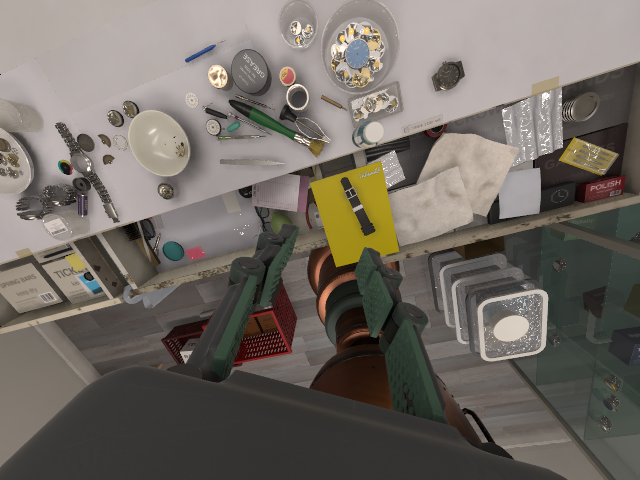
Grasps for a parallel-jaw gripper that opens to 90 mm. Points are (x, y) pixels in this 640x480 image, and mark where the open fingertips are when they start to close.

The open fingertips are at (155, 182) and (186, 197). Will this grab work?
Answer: Yes

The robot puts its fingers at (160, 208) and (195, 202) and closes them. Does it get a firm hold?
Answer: No

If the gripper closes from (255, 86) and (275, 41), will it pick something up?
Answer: No

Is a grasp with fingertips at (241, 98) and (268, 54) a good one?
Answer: Yes

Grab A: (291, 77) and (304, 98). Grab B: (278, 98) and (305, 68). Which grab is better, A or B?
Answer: B

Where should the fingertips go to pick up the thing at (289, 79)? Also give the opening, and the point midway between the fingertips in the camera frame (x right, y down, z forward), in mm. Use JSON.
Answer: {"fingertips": [[283, 99], [306, 83]], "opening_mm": 46, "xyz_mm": [-42, -248, 389]}

